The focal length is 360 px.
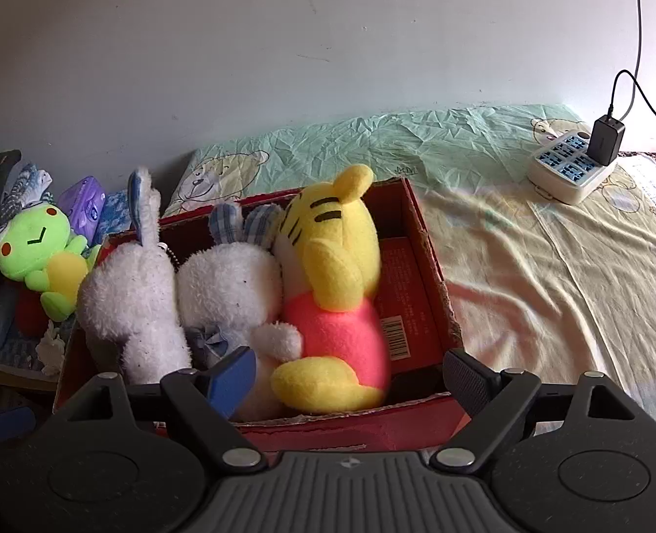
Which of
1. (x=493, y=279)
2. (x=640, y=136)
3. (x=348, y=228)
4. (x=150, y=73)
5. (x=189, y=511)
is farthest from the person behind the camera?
(x=640, y=136)

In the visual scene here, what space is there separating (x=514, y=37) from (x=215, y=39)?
0.526 m

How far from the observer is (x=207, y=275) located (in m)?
0.214

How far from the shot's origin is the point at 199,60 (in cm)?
53.8

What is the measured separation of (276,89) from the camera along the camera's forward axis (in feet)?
1.943

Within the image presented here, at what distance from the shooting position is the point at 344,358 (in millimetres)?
201

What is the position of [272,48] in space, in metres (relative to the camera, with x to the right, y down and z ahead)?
(-0.099, -0.365, 0.533)

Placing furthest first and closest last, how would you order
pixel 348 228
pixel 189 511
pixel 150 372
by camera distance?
pixel 348 228
pixel 150 372
pixel 189 511

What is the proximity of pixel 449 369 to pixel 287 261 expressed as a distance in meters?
0.146

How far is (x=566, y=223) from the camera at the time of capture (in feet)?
1.293

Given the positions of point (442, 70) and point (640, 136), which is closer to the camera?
point (442, 70)

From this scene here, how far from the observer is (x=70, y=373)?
0.743 feet

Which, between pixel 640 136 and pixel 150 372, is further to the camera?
pixel 640 136

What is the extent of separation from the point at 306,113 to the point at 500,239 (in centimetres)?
42.1

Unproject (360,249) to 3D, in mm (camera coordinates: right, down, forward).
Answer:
(21, -11, 232)

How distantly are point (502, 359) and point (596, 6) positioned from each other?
0.679 meters

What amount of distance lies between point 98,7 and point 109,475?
0.718 meters

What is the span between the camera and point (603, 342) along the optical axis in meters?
0.288

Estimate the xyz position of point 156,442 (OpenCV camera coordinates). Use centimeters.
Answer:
(-3.3, 3.3, 5.9)

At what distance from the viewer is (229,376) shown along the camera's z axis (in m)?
0.108

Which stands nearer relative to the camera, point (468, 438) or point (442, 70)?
point (468, 438)

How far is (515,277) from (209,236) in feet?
1.030

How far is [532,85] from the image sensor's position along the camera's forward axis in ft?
1.861
